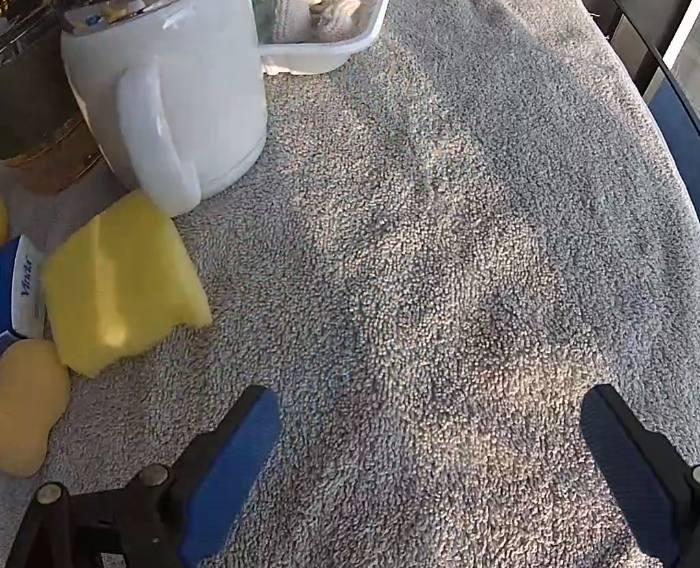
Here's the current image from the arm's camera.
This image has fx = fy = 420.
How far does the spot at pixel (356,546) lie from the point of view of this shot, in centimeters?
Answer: 12.0 centimetres
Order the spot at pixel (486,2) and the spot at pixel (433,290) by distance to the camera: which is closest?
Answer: The spot at pixel (433,290)
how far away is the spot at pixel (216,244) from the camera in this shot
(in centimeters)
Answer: 17.9 centimetres
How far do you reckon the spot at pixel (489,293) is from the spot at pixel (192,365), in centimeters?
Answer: 12.2 centimetres
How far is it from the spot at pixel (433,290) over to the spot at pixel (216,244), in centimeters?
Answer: 9.5 centimetres
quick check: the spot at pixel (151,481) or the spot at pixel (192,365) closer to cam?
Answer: The spot at pixel (151,481)
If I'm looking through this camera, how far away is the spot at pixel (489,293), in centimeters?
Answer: 16.3 centimetres
